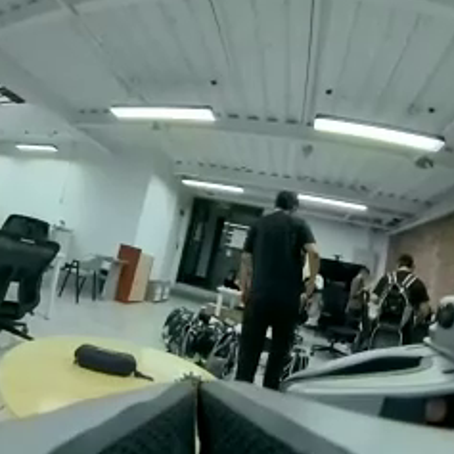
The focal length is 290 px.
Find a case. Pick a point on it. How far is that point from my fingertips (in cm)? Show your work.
Where the fingertips would meet: pixel (213, 372), depth ≈ 11.0 cm
Case: pixel (106, 363), depth ≈ 67.6 cm
Forward = object depth - fingertip depth = 67.6 - 11.0 = 56.6 cm
Right of the fingertips ≈ -22.8 cm
Down from the fingertips ≈ 25.7 cm
Total distance = √(forward² + right² + down²) = √(56.6² + (-22.8)² + 25.7²) = 66.2 cm
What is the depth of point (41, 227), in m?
1.899
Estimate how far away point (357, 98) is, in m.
2.397
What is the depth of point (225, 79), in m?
2.714
